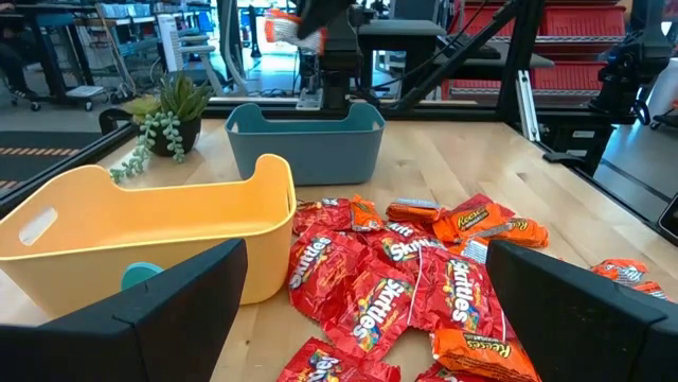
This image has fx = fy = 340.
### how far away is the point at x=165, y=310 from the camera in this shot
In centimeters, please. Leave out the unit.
6

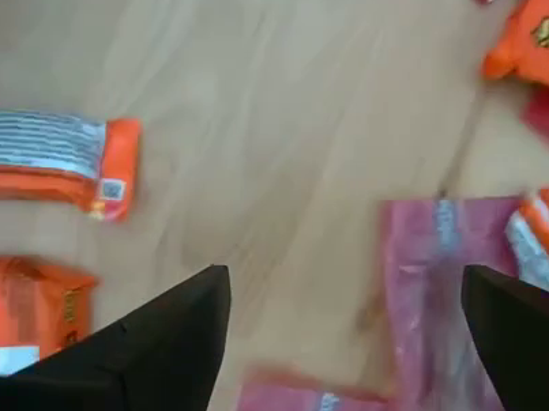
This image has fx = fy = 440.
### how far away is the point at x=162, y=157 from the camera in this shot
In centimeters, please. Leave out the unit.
17

